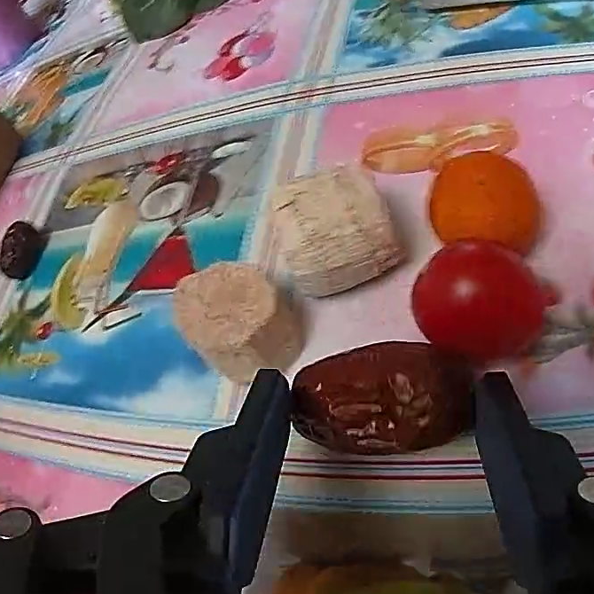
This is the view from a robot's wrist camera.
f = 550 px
Query: Seen from the camera, does reaching the pale cut block at column 230, row 312 from its right put the hand between the red tomato at column 476, row 300 and the pale cut block at column 230, row 312?
Result: Yes
Query: Suppose the picture is spun 180°: on which side of the pale cut block at column 230, row 312 does the red tomato at column 476, row 300 land, right or left?
Result: Left
